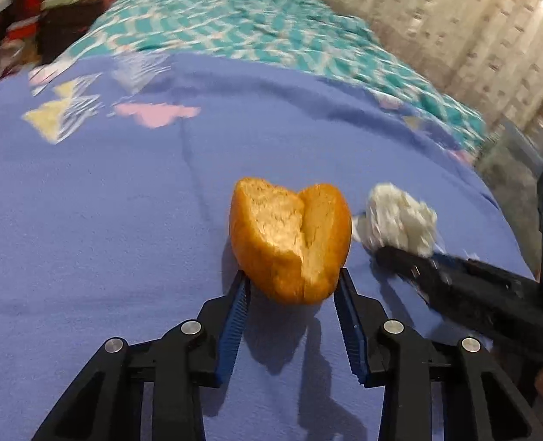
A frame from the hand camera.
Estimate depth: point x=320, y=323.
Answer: Estimated at 0.15 m.
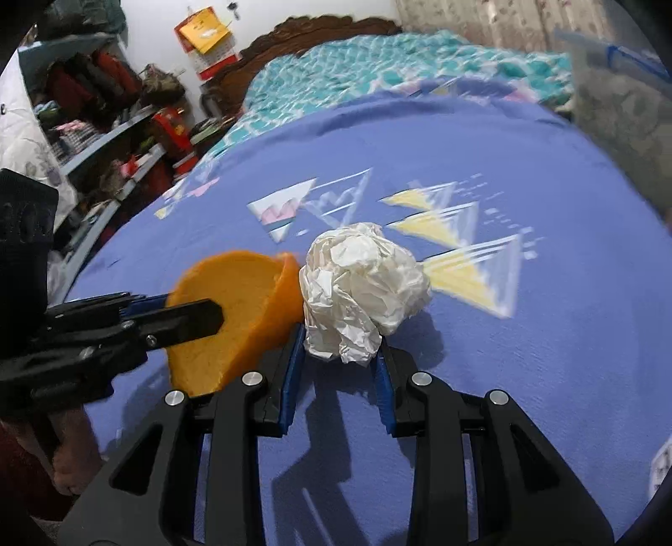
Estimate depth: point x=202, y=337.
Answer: Estimated at 0.11 m.
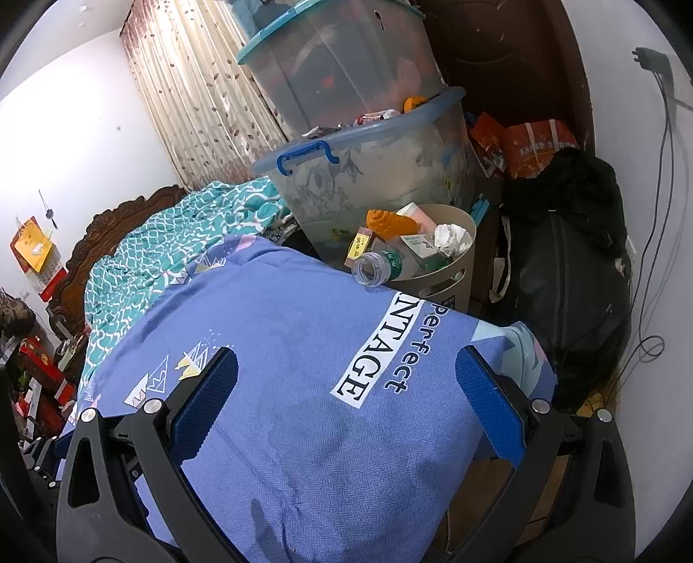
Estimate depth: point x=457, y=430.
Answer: Estimated at 0.16 m.
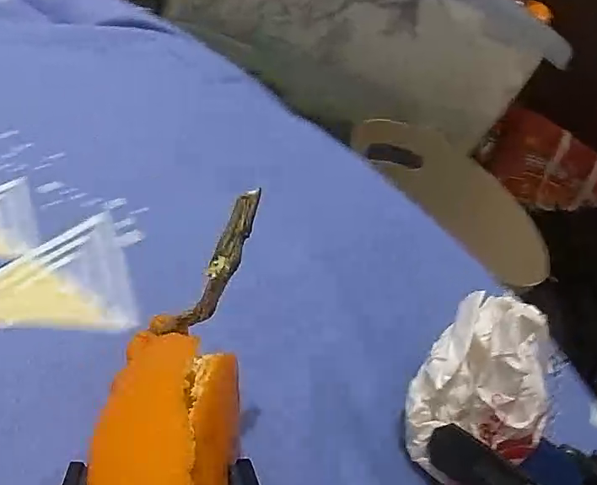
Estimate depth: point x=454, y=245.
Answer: Estimated at 0.34 m.
